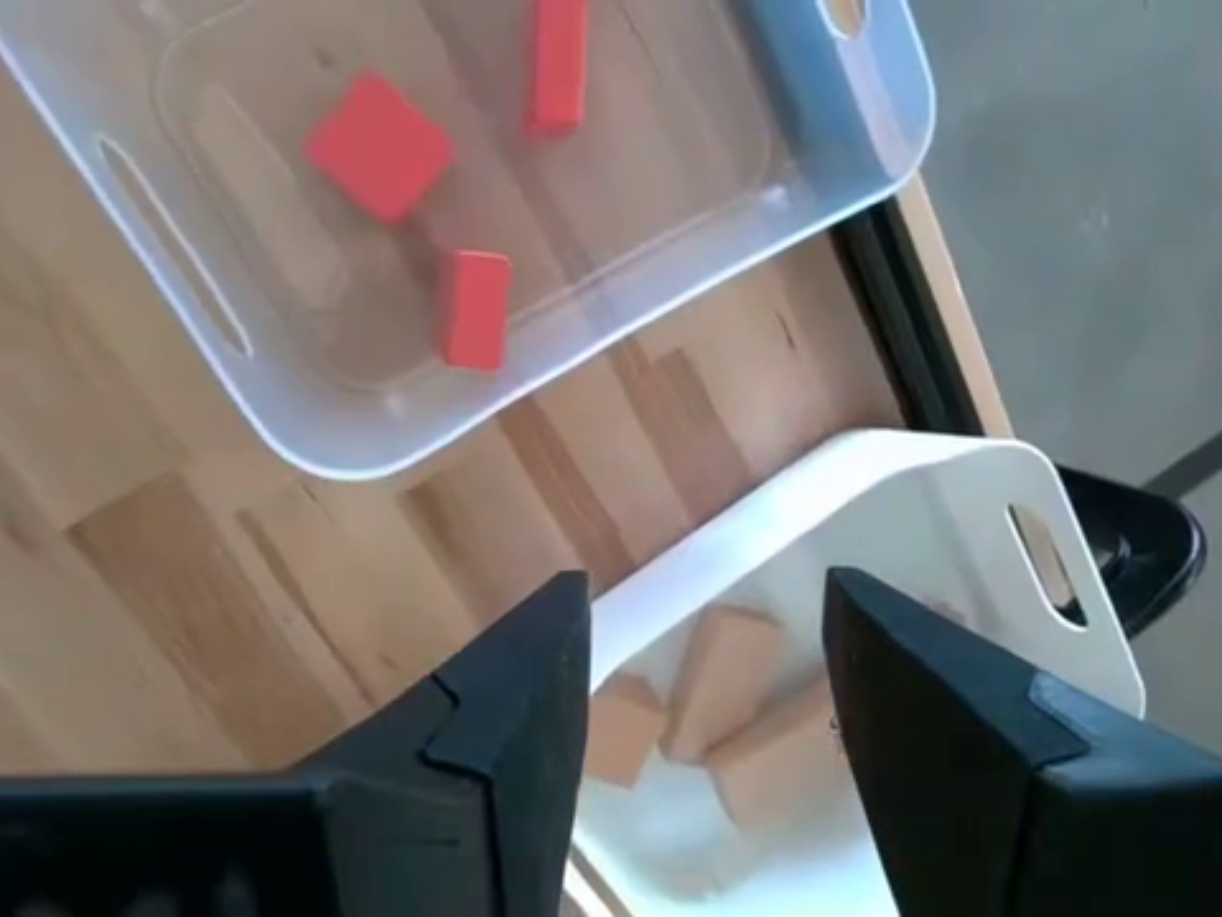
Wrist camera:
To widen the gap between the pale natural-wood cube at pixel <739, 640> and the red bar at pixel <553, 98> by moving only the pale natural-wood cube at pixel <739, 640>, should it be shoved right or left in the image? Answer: right
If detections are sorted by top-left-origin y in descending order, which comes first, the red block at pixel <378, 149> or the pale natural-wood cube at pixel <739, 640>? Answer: the pale natural-wood cube
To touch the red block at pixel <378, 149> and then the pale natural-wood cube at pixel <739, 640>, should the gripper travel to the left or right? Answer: right
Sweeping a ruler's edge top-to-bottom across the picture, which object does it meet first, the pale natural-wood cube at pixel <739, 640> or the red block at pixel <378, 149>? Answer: the red block
